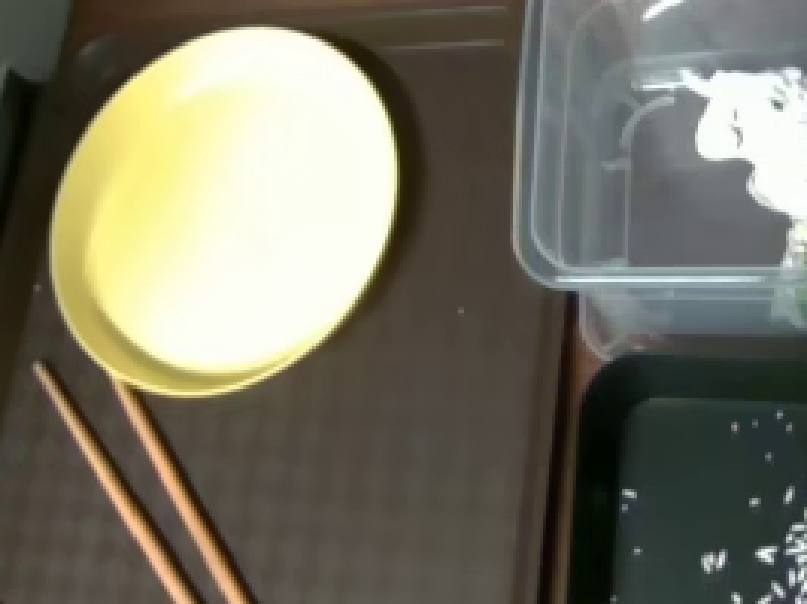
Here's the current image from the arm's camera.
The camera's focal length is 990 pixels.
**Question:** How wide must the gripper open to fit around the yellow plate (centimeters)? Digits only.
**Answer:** 18.7

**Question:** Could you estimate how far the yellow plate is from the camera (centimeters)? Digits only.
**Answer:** 48.4

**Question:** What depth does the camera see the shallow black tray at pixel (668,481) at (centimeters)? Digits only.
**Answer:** 39.1

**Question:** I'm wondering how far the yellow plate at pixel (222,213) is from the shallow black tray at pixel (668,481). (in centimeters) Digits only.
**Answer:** 25.2

